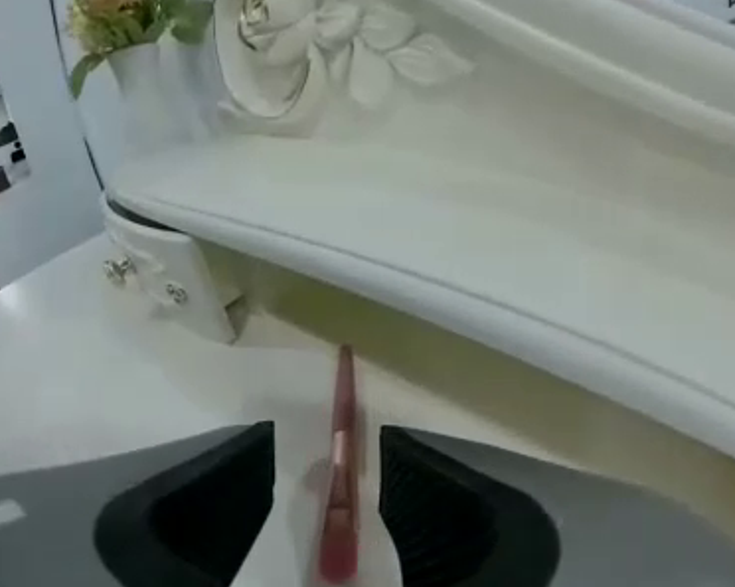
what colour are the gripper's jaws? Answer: black
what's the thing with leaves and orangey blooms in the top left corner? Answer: it's a bunch of flowers in a white vase.
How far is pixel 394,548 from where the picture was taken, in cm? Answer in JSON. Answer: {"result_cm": 9.7}
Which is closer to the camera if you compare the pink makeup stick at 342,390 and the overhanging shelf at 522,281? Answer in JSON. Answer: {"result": "overhanging shelf"}
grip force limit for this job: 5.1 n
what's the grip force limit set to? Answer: 5.1 n
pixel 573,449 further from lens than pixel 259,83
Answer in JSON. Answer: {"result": false}
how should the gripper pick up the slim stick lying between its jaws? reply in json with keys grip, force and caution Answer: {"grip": "close both jaws evenly around the middle of the handle", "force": "gentle", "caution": "keep clear of the shelf edge when lifting"}
